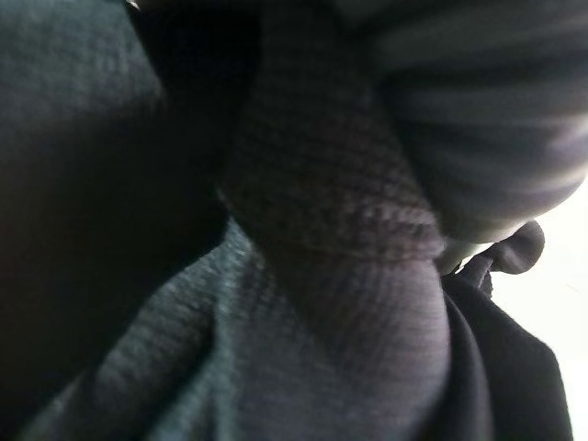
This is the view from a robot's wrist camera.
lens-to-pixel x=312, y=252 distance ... 6.0 centimeters
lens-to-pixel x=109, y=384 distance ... 6.1 centimeters
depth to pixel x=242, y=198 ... 6.5 centimeters
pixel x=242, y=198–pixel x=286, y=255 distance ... 1.7 centimeters
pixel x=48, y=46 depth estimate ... 6.3 centimeters
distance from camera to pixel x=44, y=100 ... 6.2 centimeters
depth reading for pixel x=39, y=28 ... 6.2 centimeters
